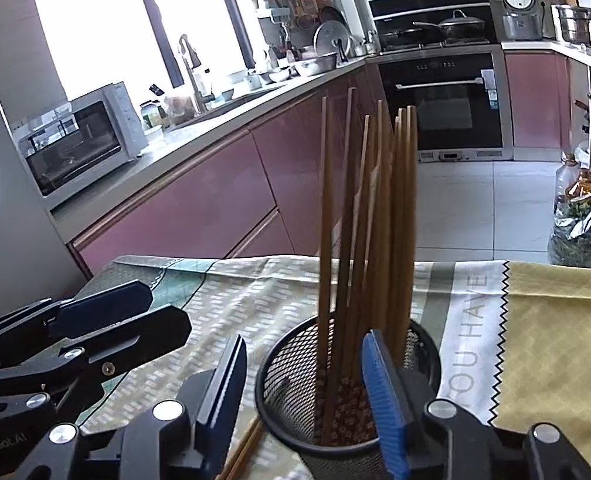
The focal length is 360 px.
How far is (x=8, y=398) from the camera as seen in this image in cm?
7.8

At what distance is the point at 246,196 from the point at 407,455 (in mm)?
1153

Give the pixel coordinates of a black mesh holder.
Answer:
(347, 442)

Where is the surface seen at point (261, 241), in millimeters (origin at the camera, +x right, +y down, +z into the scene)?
(-117, 6, 1247)

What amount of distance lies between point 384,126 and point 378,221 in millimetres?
51

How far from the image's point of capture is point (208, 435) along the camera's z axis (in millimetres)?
72

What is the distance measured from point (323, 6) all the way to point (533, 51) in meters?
1.619

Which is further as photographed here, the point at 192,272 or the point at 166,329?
the point at 192,272

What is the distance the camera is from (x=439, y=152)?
2.278 meters

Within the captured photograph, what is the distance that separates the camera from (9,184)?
0.472 m

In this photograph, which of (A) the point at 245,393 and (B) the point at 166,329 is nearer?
(B) the point at 166,329

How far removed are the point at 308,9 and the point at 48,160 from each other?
235.1 centimetres

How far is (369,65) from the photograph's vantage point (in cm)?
214.8

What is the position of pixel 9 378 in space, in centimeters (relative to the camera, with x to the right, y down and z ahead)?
(-9.9, 4.6, 8.8)

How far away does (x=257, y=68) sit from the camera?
87.81 inches

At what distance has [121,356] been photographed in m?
0.115

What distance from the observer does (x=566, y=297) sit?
0.242 metres

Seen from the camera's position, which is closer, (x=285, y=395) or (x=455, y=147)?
(x=285, y=395)
